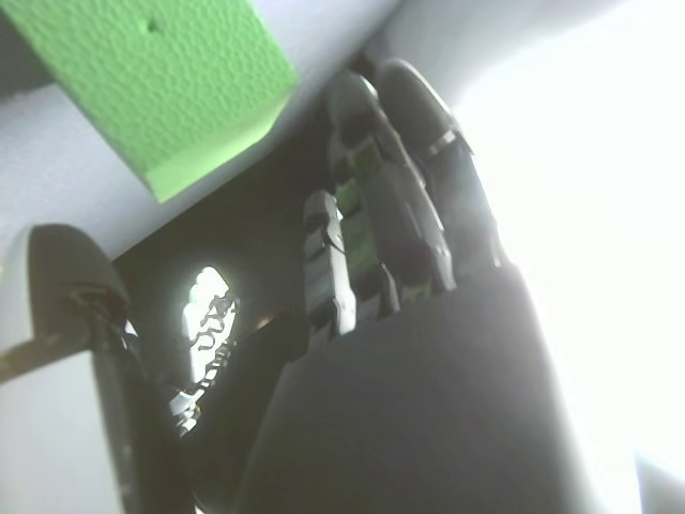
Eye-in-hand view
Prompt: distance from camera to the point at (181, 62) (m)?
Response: 0.116m.

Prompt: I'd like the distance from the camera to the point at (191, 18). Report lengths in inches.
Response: 4.6in.

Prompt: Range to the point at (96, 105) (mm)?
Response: 103mm.

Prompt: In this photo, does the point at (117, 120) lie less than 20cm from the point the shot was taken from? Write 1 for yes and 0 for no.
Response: 1

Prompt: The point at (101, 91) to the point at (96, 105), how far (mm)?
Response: 5mm.

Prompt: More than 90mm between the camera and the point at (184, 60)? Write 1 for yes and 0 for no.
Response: 1

